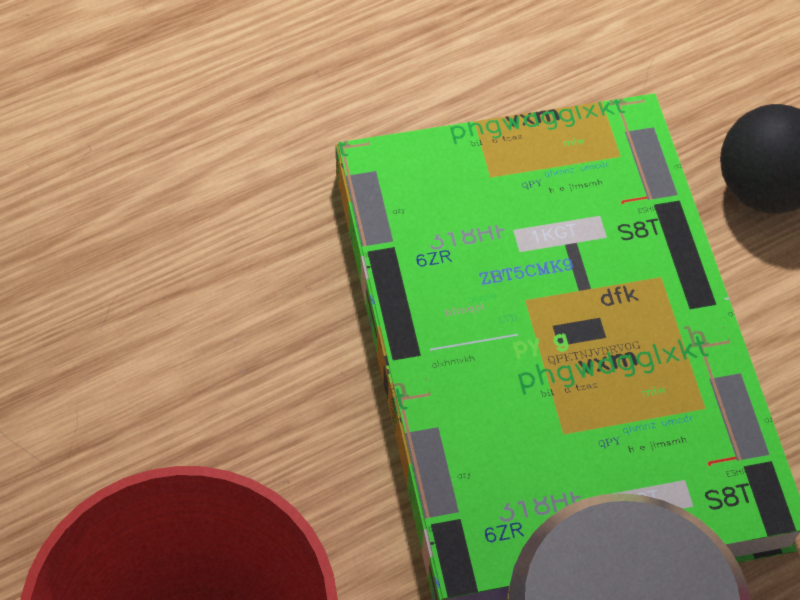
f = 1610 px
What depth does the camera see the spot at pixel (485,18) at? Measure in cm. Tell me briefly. It's 69.2cm away.
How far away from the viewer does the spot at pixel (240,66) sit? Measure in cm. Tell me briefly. Roughly 67.6cm.
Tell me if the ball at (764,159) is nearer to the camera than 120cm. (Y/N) Y
